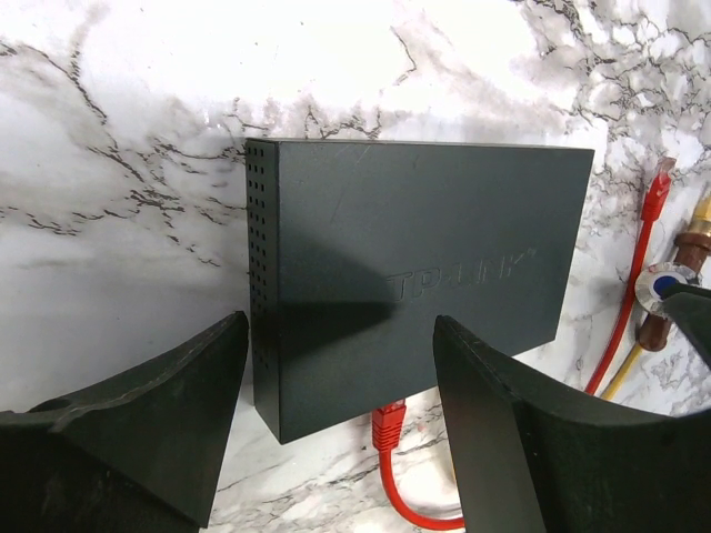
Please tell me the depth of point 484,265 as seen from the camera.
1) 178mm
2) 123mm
1

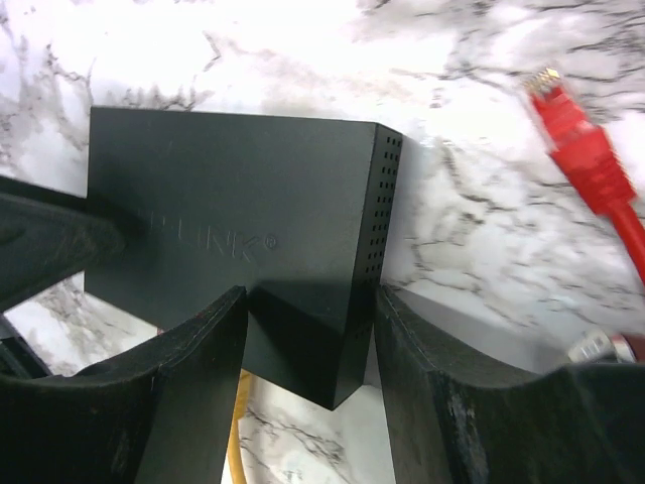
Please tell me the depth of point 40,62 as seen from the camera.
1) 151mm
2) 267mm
2

